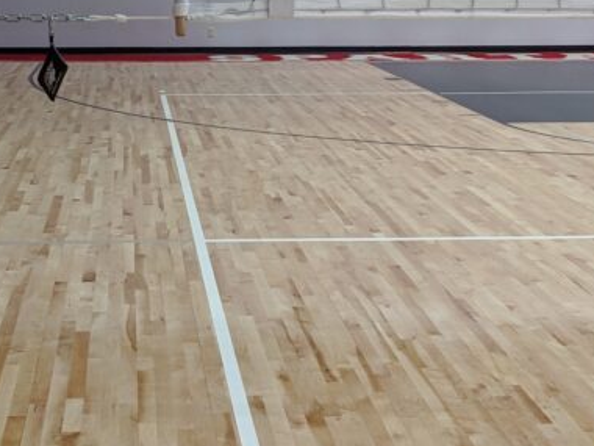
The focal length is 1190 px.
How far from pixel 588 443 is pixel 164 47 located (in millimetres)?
10276

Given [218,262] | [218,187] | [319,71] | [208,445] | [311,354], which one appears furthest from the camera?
[319,71]

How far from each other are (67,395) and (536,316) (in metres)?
1.80

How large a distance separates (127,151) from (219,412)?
419 cm

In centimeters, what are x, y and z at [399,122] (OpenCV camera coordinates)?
(73, -73, 872)

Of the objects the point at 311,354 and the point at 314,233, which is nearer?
the point at 311,354

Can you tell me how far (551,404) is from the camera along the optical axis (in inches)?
145

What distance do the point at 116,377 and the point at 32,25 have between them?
9.56m

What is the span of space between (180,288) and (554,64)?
8.52m

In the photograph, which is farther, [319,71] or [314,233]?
[319,71]

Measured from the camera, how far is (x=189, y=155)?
739 centimetres

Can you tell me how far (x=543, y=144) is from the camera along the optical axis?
792 centimetres

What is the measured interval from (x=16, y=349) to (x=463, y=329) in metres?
1.56

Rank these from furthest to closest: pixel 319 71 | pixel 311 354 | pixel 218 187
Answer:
1. pixel 319 71
2. pixel 218 187
3. pixel 311 354

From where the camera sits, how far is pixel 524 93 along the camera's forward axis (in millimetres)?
10331

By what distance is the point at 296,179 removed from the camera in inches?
267

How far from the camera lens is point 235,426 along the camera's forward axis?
3431 millimetres

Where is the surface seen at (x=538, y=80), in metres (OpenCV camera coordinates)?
(2.21, -1.31, 11.14)

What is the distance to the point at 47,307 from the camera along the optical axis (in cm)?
441

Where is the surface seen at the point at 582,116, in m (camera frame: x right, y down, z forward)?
(2.11, -0.80, 9.07)

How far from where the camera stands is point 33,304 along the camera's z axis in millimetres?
4444

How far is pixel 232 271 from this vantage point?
195 inches

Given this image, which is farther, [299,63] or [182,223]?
[299,63]
